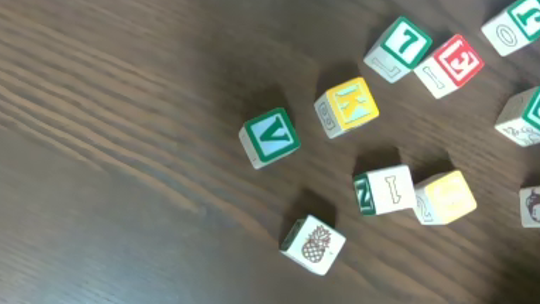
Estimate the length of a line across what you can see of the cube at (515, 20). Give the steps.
Actual size ≈ 3.1 cm
Edge pixels: (506, 7), (531, 41)
Size in pixels = sqrt((531 - 506)^2 + (41 - 7)^2) = 42 px
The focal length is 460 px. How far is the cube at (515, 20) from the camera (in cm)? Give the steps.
Depth = focal length * actual size / size in pixels = 460 * 3.1 / 42 = 34.0 cm
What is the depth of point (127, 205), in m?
0.33
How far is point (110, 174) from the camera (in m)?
0.33
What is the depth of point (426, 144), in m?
0.35
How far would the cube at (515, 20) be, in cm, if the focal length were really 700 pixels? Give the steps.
Depth = focal length * actual size / size in pixels = 700 * 3.1 / 42 = 51.7 cm
